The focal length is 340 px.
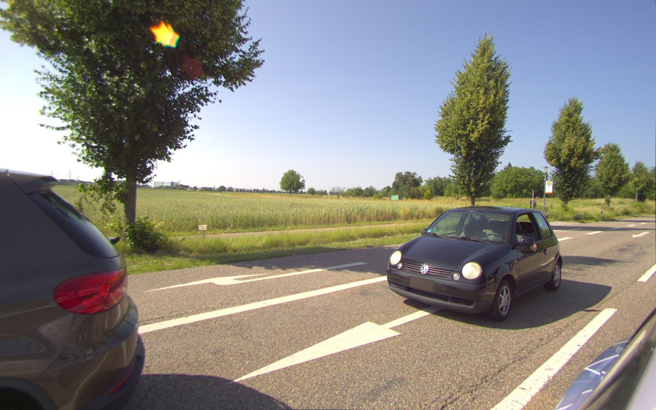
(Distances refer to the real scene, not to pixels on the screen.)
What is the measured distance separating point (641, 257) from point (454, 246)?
28.4 feet

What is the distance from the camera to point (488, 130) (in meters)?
19.5

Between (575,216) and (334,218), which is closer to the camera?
(334,218)

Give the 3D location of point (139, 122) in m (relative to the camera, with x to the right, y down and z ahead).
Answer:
(-4.28, -1.76, 7.91)

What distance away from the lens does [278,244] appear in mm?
11669

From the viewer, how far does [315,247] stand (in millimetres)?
10826

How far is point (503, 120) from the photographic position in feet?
72.4

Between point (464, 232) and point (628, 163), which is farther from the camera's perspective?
point (628, 163)

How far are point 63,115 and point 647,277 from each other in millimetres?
13074

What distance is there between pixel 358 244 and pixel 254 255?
3.78m

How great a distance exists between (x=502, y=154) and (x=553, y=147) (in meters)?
17.3

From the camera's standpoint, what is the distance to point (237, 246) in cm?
1072

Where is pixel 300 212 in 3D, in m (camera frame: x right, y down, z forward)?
(-1.32, 0.64, 19.40)

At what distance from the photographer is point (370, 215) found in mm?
23042

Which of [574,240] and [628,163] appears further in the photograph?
[628,163]

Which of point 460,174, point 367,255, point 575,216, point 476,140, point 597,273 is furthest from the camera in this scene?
point 575,216

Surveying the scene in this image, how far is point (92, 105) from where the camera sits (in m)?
8.17

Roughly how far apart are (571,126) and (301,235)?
3370cm

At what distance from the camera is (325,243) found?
42.4ft

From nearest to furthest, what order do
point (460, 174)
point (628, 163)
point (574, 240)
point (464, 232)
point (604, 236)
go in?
point (464, 232)
point (574, 240)
point (604, 236)
point (460, 174)
point (628, 163)

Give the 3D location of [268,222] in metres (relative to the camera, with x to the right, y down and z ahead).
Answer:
(-2.90, 1.08, 17.77)

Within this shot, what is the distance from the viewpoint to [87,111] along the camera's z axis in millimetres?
7907

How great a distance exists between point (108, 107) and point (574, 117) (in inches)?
1536
